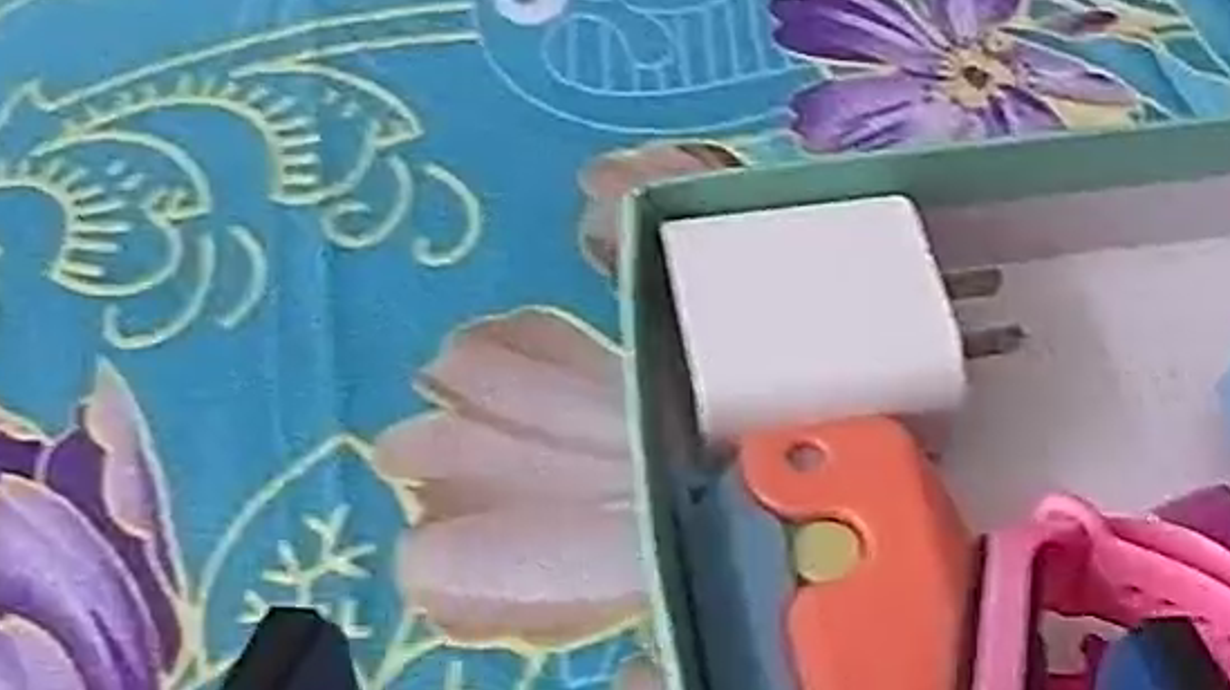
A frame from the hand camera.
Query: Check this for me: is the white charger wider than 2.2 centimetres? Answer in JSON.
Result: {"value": true}
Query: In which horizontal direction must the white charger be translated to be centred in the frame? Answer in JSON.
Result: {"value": "left"}
